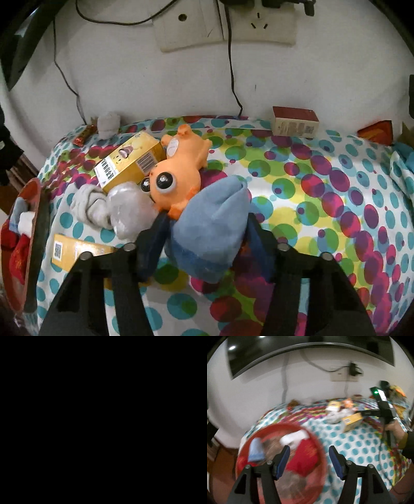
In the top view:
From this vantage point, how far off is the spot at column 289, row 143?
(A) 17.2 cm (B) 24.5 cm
A

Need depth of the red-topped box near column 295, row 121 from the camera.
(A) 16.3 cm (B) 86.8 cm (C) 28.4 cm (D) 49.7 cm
A

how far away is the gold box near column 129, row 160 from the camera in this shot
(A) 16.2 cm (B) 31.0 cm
A

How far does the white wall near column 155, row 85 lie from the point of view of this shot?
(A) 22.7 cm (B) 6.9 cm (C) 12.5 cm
A

